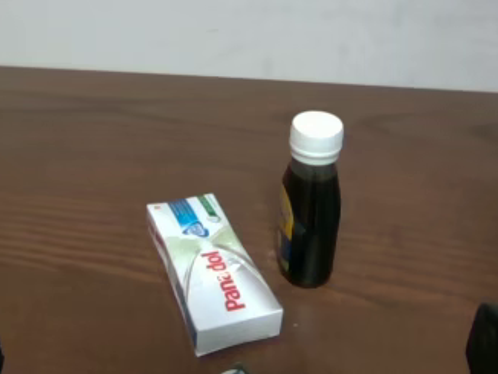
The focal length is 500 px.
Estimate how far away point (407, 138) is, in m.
0.489
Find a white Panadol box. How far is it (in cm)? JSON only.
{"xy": [226, 301], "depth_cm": 27.6}
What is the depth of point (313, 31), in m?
0.556
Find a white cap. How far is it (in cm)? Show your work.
Location: (318, 127)
Edges: (316, 112), (316, 165)
Size in pixels = 165 − 112 = 53 px
Physical size ≈ 3.1 cm
Depth = focal length × physical size ÷ size in pixels = 500 × 3.1 ÷ 53 = 29.2 cm
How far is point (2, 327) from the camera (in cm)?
29.7
